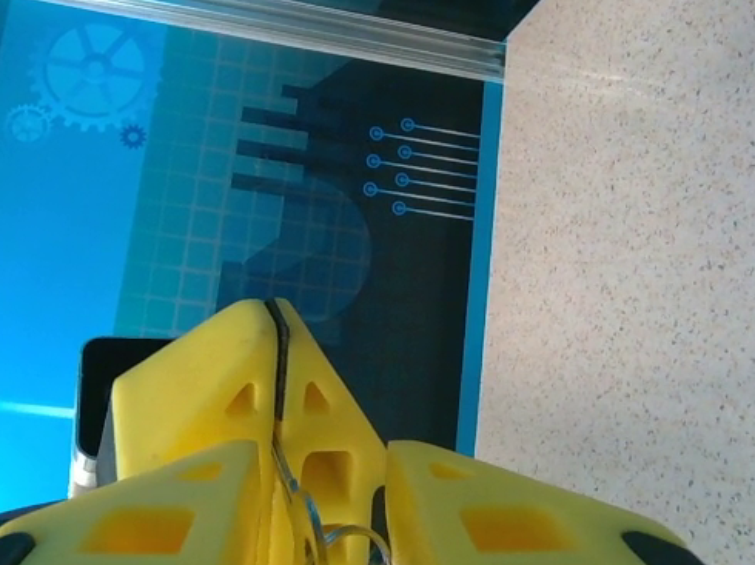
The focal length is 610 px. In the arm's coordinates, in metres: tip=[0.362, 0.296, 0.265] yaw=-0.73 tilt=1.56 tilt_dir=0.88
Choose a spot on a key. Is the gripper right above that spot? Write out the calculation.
Key: pixel (313, 533)
Where the gripper would land: right of the picture
Error right in the picture ≈ -0.015 m
Error up in the picture ≈ 0.000 m
Picture right, in the arm's axes = (cos(yaw), sin(yaw)) = (cos(-0.73), sin(-0.73)) = (0.745, -0.667)
Picture up, in the arm's axes = (-sin(yaw), cos(yaw)) = (0.667, 0.745)
Move = error right × picture right + error up × picture up = -0.015 × (0.745, -0.667) + 0.000 × (0.667, 0.745) = (-0.011, 0.010) m
Target = tip + move = (0.362, 0.296) + (-0.011, 0.010) = (0.351, 0.306) m
Distance to move = √((-0.011)² + 0.010²) = 0.015 m
Lined up (within 0.02 m)? 0.015 < 0.02, so yes
